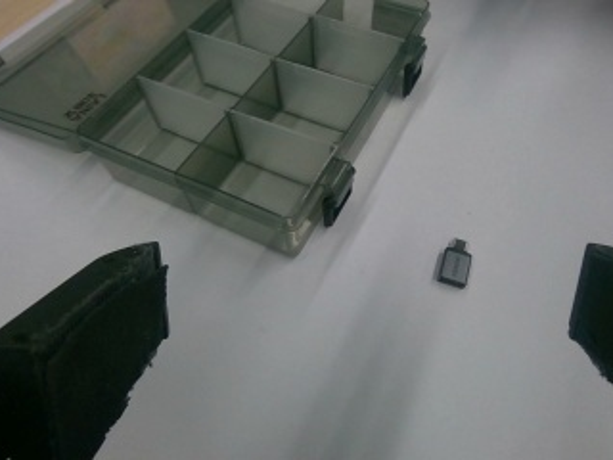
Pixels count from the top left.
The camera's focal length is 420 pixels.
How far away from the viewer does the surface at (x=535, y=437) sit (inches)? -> I'd say 7.0 inches.
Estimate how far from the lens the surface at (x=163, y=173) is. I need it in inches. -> Depth: 8.2 inches.
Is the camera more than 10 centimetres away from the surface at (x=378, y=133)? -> yes
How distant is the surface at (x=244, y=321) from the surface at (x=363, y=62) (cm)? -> Estimated: 18.4 centimetres.
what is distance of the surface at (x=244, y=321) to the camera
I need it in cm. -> 21.1 centimetres or so.
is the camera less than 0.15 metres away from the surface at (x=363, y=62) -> no
